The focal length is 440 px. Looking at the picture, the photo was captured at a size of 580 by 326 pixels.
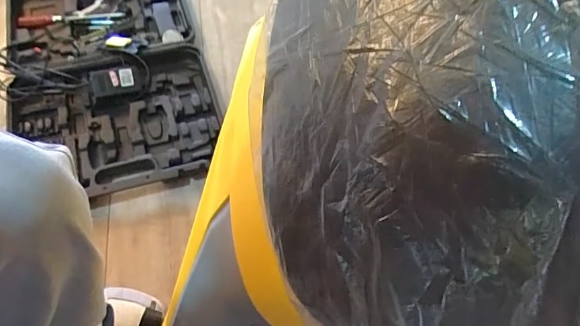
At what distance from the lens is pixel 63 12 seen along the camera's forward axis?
0.952m

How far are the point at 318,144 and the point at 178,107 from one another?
30.88 inches

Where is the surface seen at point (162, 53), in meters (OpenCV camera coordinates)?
(-0.279, -0.239, 0.926)

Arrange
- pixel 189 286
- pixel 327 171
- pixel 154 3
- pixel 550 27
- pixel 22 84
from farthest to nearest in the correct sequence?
pixel 154 3, pixel 22 84, pixel 189 286, pixel 327 171, pixel 550 27

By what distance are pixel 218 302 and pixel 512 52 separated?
33.6cm

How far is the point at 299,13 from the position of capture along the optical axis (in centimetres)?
16.6

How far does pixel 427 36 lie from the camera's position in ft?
0.403

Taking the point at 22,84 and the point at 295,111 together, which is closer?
the point at 295,111

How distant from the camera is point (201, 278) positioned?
15.73 inches

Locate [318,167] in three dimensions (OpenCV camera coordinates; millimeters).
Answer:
(9, 1, 146)

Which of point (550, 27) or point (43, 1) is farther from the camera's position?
point (43, 1)

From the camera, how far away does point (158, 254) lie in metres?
0.776

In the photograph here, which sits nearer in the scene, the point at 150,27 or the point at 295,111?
the point at 295,111

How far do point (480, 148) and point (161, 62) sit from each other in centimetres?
90.3

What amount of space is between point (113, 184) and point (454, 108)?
0.773 meters

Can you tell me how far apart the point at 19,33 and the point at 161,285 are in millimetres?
648

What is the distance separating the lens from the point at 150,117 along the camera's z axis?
873mm

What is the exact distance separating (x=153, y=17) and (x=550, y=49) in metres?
0.977

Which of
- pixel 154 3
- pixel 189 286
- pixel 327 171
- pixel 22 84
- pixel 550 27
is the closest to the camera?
pixel 550 27

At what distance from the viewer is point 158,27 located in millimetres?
966

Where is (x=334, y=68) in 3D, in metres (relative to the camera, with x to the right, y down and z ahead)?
(0.015, -0.032, 0.145)

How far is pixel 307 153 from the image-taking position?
0.150 meters

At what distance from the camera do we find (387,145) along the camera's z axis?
0.126 meters
